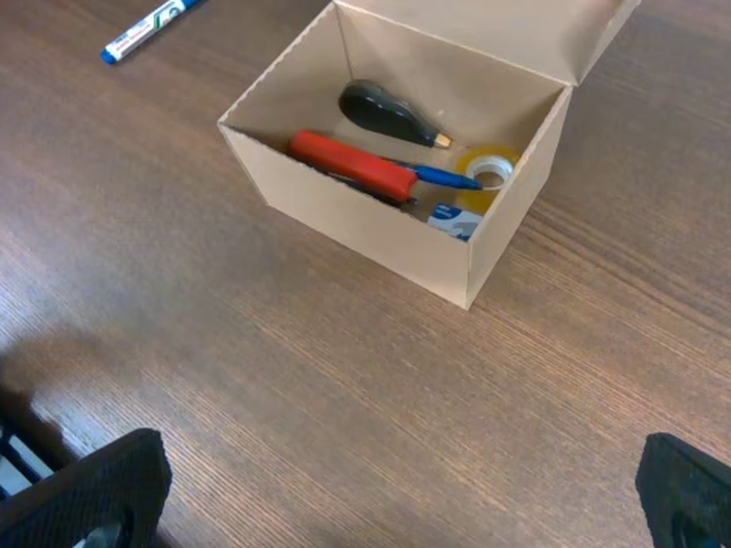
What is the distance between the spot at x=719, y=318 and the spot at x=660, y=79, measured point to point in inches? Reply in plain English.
Somewhere around 8.8 inches.

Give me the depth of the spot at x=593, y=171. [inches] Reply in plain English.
Close to 15.2 inches.

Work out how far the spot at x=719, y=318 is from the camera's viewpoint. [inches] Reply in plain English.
It's about 12.7 inches away.

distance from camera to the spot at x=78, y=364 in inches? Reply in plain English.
Approximately 15.5 inches.

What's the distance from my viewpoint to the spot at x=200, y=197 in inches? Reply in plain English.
Looks like 17.3 inches.

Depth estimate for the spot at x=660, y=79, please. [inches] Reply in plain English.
16.2 inches or so.

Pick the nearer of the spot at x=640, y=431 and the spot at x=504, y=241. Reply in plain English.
It looks like the spot at x=640, y=431 is nearer.

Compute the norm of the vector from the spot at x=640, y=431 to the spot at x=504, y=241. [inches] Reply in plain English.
About 6.1 inches.

